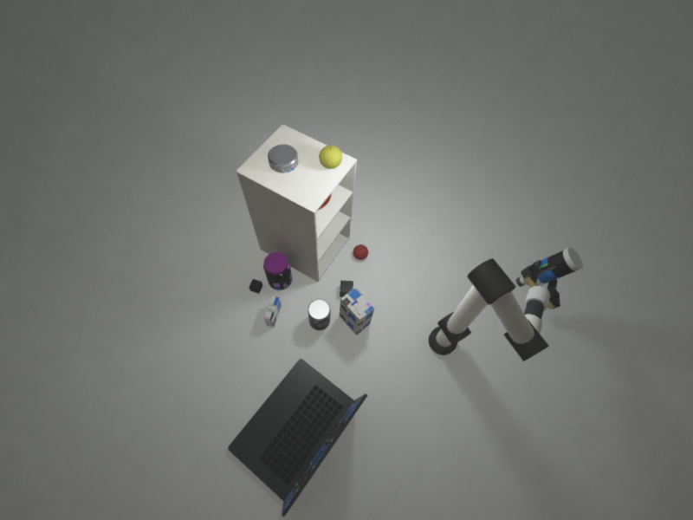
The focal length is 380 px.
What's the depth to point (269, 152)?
Around 3.5 ft.
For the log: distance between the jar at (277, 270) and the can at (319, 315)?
It's about 0.7 ft.
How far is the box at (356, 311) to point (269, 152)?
Looks like 1.8 ft.
